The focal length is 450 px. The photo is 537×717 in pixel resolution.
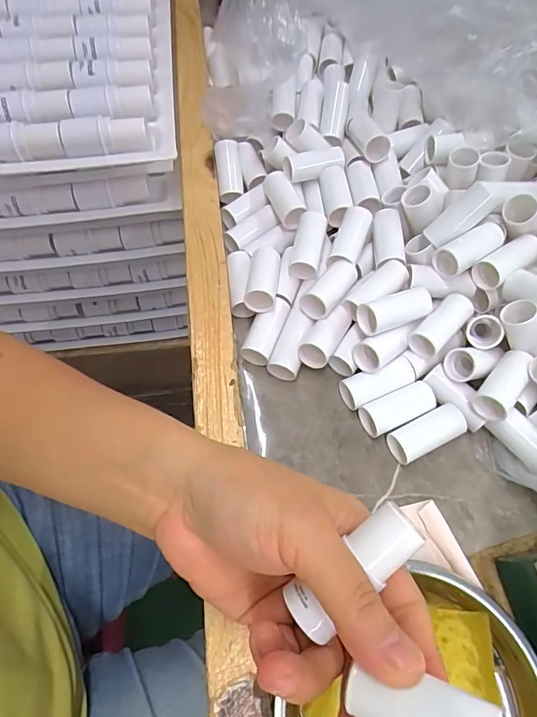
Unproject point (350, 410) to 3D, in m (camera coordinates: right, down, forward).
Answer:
(0.054, 0.034, 0.298)

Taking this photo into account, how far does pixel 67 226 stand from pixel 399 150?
0.284 metres

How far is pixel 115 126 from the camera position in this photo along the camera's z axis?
314mm

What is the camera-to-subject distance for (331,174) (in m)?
0.359

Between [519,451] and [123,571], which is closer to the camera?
[519,451]

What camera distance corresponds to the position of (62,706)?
28.9cm

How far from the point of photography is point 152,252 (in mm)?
410

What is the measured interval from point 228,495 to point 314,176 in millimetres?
278

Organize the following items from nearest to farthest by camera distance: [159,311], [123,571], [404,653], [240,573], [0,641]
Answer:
[404,653], [240,573], [0,641], [123,571], [159,311]

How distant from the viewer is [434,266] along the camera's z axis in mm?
304

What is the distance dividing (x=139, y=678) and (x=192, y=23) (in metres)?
0.592

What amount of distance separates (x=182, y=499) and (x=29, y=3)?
0.420 metres

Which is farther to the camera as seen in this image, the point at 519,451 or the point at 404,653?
the point at 519,451

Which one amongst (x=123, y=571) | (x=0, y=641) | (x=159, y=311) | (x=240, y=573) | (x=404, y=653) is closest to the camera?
(x=404, y=653)

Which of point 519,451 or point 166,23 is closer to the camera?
point 519,451

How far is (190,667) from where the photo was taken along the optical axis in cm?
34.6

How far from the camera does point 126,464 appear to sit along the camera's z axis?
203 mm

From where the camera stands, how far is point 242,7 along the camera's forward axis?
37.9cm

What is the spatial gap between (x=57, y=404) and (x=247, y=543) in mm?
126

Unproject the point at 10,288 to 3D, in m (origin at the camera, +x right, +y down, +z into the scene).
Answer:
(-0.248, -0.067, 0.431)

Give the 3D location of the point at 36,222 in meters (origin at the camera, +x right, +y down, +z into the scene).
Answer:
(-0.188, -0.110, 0.363)

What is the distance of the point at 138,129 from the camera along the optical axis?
12.41 inches

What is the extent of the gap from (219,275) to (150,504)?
172mm
